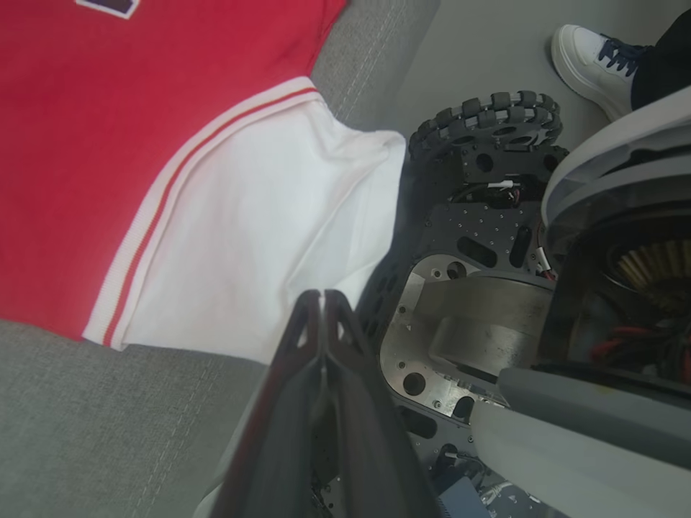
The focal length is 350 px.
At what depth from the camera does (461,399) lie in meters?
0.472

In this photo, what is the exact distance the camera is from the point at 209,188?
0.527ft

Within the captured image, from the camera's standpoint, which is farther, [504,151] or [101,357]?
[504,151]

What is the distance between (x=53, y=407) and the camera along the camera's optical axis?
0.469ft

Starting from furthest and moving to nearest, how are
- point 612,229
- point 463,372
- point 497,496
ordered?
point 497,496 > point 463,372 > point 612,229

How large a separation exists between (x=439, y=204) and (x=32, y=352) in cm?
52.6

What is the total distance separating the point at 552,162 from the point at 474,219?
0.167 m

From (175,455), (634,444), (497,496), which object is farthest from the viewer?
(497,496)

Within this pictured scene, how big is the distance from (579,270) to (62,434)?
0.297 m

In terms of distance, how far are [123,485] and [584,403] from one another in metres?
0.211

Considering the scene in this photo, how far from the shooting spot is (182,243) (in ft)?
0.518

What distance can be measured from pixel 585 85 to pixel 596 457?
0.933 meters

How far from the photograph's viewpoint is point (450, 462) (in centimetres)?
48.0

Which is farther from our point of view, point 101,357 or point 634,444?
point 101,357

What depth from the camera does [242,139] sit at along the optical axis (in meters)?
0.167

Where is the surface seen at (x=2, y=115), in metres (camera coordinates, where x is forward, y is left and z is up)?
(0.149, 0.155, 0.065)

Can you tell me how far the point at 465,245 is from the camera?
55.1 cm

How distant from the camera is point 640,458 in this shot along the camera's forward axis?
4.17 inches

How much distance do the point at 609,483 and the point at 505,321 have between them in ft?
0.772

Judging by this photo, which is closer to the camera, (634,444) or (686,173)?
(634,444)

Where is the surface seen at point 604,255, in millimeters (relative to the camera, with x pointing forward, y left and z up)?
(225, -162, 3)

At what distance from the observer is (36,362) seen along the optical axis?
5.59 inches

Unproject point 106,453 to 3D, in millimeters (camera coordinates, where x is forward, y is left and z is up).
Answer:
(155, 113, -92)
